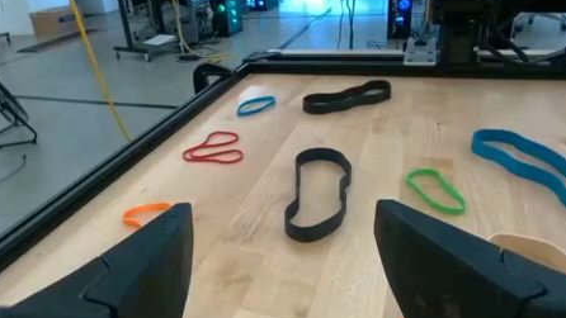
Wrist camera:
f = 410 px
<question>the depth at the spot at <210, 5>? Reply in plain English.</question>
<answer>From the lens, the spot at <210, 5> is about 494.0 cm away.</answer>
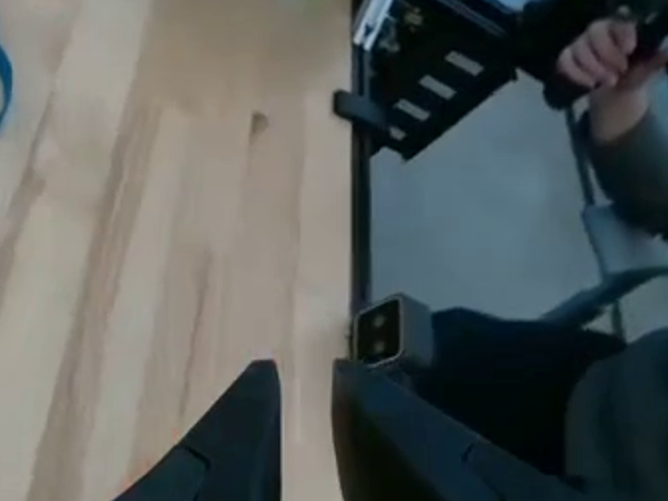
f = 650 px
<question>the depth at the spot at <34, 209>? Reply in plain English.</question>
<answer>From the lens, the spot at <34, 209> is about 34.3 cm away.</answer>
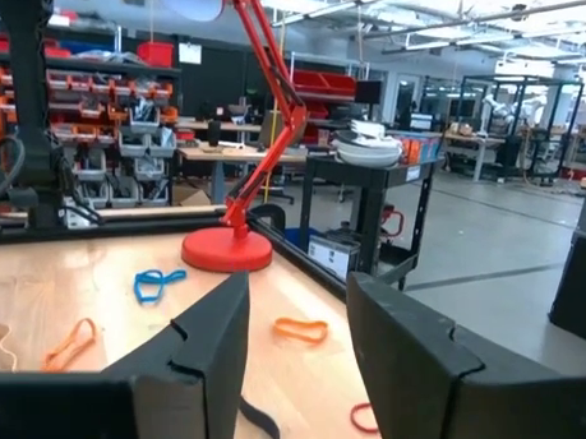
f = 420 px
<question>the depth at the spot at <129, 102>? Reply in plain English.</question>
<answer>From the lens, the spot at <129, 102> is about 209.8 cm away.</answer>
